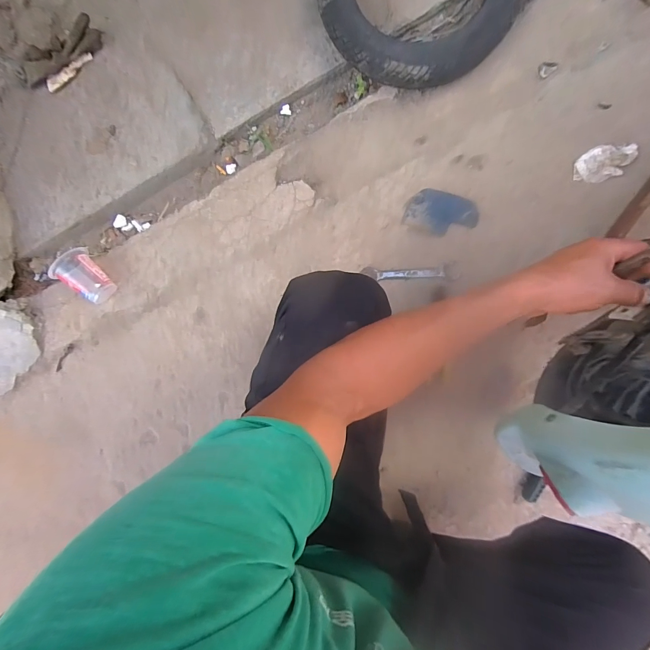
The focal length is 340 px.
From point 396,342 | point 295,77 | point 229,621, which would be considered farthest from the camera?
point 295,77

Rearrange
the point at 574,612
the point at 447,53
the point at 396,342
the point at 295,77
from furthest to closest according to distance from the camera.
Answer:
the point at 295,77
the point at 447,53
the point at 574,612
the point at 396,342

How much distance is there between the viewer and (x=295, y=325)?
16.86 inches

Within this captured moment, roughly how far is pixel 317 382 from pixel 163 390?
0.596 m

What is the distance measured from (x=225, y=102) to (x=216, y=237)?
0.890ft

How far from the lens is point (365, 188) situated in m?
0.688

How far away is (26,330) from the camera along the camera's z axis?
752mm

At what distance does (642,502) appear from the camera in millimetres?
297

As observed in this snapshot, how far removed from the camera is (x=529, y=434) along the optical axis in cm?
40.0

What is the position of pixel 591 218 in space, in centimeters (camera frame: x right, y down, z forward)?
(51.2, -20.6, 65.2)

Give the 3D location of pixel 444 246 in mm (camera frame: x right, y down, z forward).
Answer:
(242, -158, 688)

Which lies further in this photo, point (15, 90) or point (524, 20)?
point (15, 90)

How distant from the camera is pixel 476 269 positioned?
2.248ft

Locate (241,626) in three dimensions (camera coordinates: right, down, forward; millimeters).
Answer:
(-33, 120, 135)

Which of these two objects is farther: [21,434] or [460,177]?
[21,434]

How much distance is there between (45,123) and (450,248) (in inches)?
34.99

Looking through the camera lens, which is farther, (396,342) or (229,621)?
(396,342)

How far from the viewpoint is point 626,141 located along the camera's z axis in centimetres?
62.6

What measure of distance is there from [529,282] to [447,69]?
19.00 inches

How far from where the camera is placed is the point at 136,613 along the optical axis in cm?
12.2

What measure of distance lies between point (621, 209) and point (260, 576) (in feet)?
2.726

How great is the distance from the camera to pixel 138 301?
2.485 feet

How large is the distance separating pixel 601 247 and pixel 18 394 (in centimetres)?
115.7
